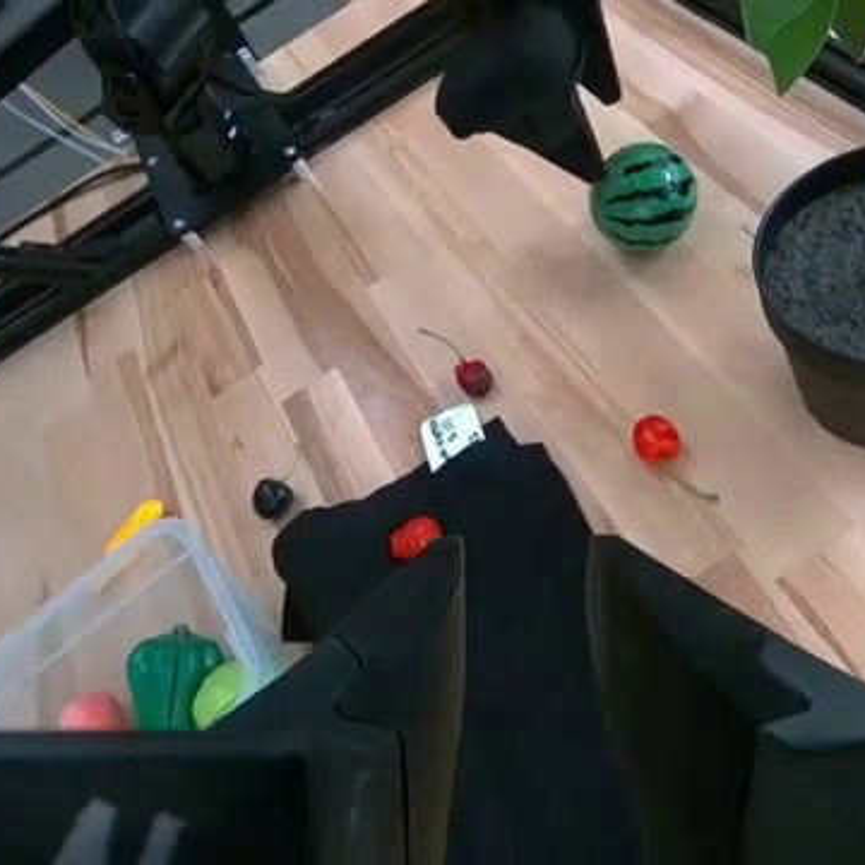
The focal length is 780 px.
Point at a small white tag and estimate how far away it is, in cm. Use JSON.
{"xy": [450, 431], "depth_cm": 45.8}
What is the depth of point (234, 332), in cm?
57.3
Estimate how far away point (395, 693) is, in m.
0.063
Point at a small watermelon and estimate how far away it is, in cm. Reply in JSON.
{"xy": [647, 191], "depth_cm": 43.7}
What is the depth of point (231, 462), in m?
0.508
